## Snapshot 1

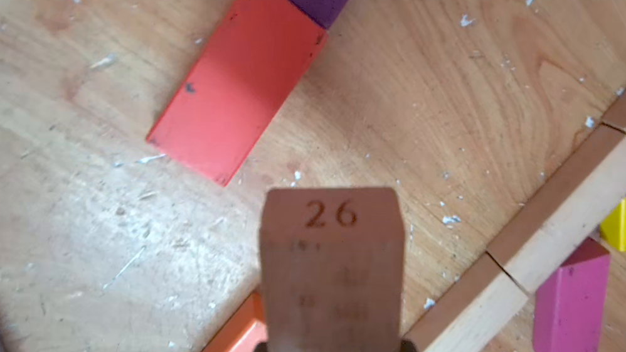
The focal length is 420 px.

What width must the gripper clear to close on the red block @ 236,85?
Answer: around 2.9 centimetres
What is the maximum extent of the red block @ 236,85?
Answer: around 6.0 centimetres
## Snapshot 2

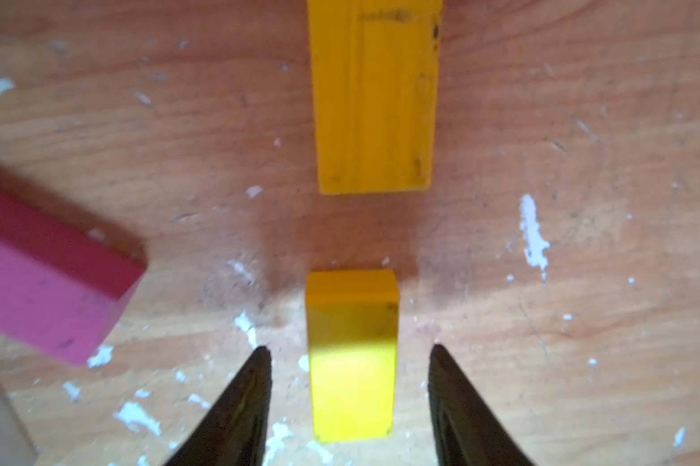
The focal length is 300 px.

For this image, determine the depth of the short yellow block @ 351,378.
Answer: around 9.4 centimetres
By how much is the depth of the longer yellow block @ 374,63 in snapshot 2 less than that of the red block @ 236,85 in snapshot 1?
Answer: 6.7 centimetres
